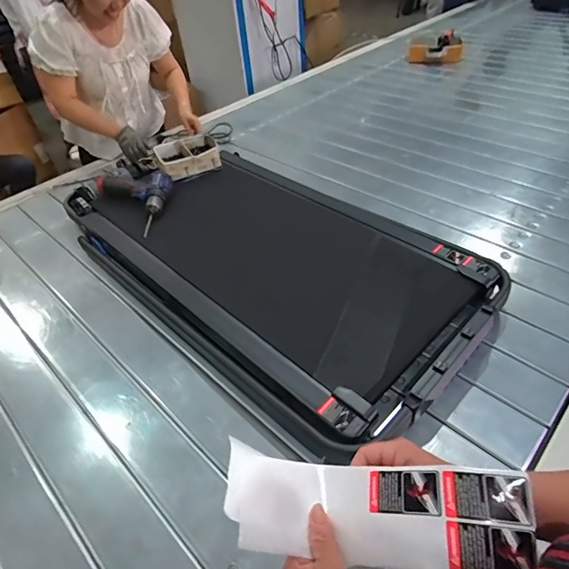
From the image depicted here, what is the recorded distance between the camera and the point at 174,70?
163.8cm

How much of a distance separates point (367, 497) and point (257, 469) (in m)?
0.103

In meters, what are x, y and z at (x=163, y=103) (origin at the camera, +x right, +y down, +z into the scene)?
(-0.514, -0.768, 1.764)

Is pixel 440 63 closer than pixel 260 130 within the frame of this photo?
No

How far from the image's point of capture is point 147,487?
655mm

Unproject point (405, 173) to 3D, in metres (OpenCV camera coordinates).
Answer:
(0.383, -0.352, 1.320)

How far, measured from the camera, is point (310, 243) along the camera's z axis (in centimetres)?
100.5

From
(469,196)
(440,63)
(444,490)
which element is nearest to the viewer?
(444,490)

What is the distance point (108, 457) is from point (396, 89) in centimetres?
196.3

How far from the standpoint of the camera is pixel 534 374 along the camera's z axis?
0.754 metres

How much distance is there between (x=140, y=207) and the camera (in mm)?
1091

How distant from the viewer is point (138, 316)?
940 mm

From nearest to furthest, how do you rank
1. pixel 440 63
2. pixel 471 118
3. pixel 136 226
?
pixel 136 226, pixel 471 118, pixel 440 63

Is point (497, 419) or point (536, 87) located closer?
point (497, 419)

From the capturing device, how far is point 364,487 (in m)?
0.380

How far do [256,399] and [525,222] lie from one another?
0.861 metres

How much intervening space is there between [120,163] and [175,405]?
89.4 centimetres

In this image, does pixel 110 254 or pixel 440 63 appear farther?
pixel 440 63

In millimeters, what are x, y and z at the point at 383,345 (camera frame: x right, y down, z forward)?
(204, 126, 858)

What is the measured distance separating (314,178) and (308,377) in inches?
32.40

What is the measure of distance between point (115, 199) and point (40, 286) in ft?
0.977

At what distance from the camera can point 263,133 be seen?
170.7 cm

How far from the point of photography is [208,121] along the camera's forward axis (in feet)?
6.740
